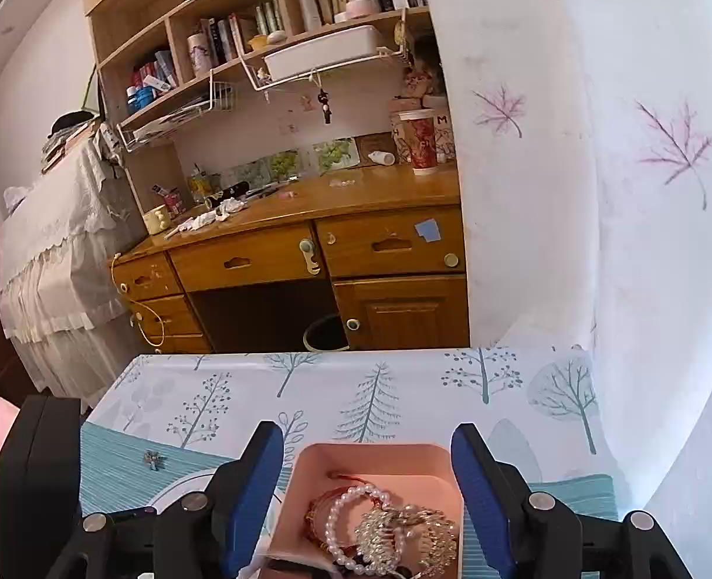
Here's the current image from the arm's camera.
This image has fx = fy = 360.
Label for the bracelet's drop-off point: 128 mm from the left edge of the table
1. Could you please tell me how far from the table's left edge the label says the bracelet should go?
The label says it should go 128 mm from the left edge of the table.
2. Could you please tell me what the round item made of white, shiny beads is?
It looks like a pearl-style beaded bracelet.
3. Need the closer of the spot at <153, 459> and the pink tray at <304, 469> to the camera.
pink tray
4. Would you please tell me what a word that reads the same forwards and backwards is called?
A palindrome
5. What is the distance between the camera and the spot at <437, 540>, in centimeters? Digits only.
22
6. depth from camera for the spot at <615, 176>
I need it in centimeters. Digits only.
23
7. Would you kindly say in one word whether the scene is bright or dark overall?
Bright
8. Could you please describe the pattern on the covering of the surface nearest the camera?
It is a pale covering printed with teal and grey trees.
